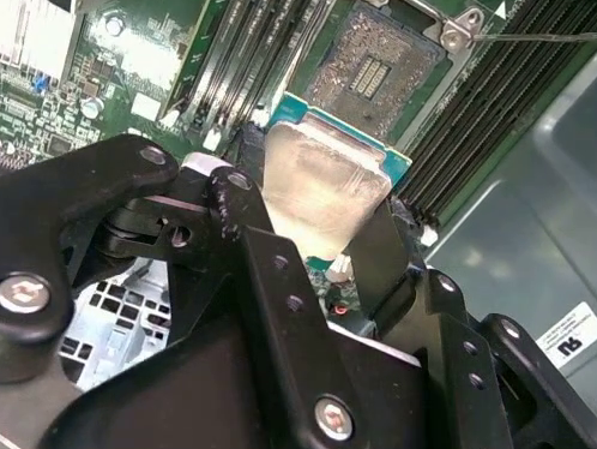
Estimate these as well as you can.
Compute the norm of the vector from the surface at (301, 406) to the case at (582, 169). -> 207 millimetres
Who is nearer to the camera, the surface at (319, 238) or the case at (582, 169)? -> the surface at (319, 238)
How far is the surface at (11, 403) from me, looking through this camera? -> 57 millimetres
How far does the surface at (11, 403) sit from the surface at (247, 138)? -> 94 millimetres
